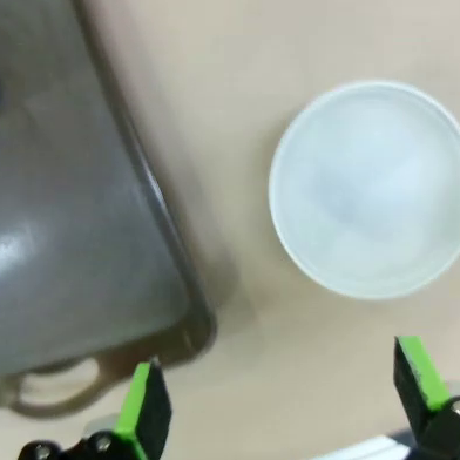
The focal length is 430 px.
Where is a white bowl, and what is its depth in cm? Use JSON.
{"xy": [374, 182], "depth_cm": 25.9}
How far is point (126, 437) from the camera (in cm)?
9.7
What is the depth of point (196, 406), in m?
0.28
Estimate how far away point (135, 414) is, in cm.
10.6
